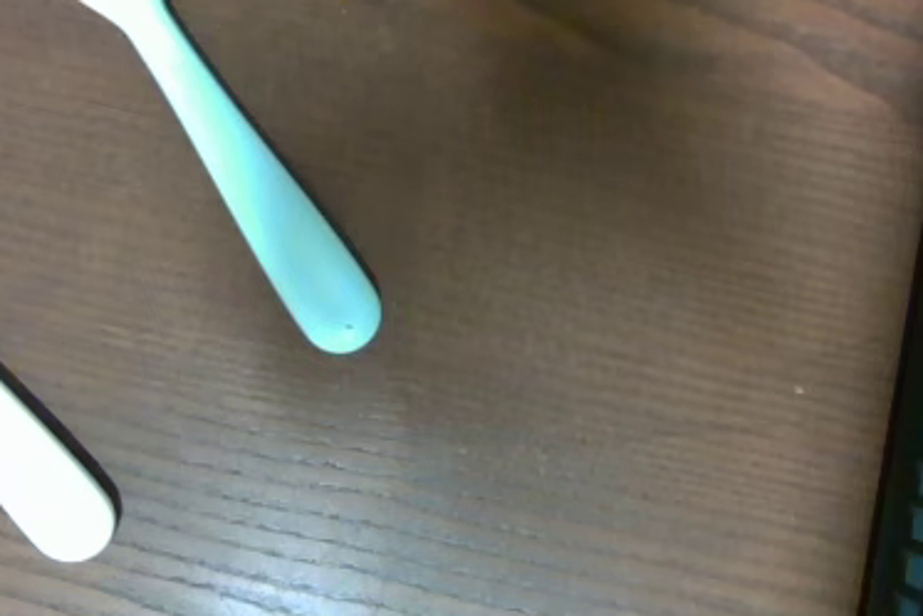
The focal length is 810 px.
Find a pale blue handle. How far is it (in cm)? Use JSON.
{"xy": [313, 268], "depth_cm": 21.6}
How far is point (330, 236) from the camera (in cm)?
21.7
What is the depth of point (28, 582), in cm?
21.8
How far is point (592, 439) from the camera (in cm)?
22.9
